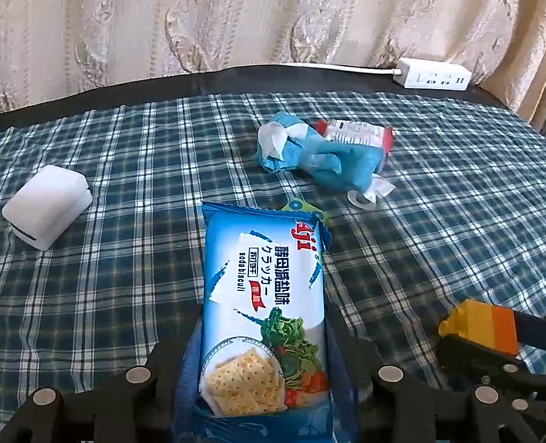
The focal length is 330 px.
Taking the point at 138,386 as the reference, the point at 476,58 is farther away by 43.6 cm.
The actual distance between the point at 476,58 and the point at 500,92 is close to 9.8 cm.
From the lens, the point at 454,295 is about 20.1 cm away.
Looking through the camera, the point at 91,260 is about 19.5 cm away.
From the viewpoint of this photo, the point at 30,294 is 16.8 cm away.
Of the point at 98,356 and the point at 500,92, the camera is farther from the point at 500,92.
